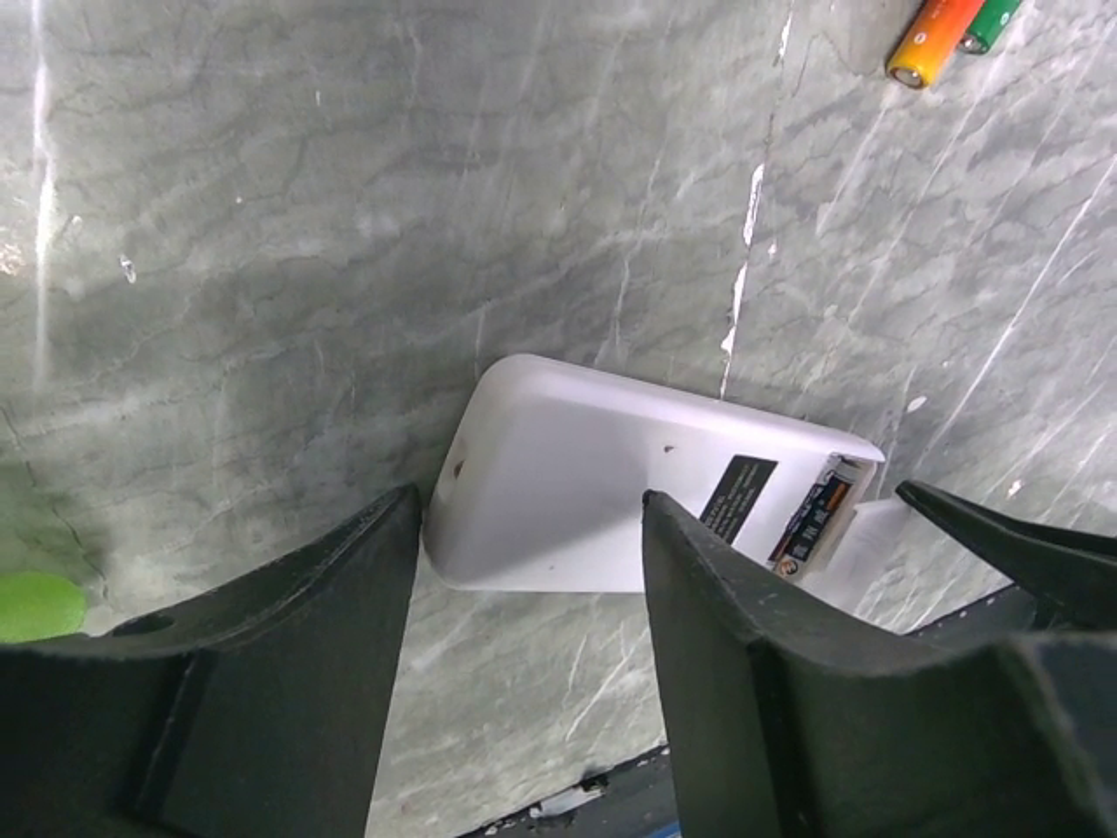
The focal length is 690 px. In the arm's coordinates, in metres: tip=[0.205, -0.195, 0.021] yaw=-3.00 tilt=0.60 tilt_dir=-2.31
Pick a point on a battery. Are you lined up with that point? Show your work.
Battery: at (939, 25)
Where the gripper would land if lowered vertically: (529, 504)
Gap right in the picture ~ 0.098 m
Gap up in the picture ~ 0.092 m
Picture right, in the arm's axes = (cos(yaw), sin(yaw)) = (cos(-3.00), sin(-3.00)) = (-0.990, -0.141)
Picture up, in the arm's axes = (-sin(yaw), cos(yaw)) = (0.141, -0.990)
Move = gap right * picture right + gap up * picture up = 0.098 * (-0.990, -0.141) + 0.092 * (0.141, -0.990) = (-0.084, -0.105) m
Goal = tip + move = (0.205, -0.195) + (-0.084, -0.105) = (0.121, -0.300) m
Length of the move = sqrt((-0.084)**2 + (-0.105)**2) = 0.134 m
Lined up (within 0.02 m)? 0.134 >= 0.02, so no
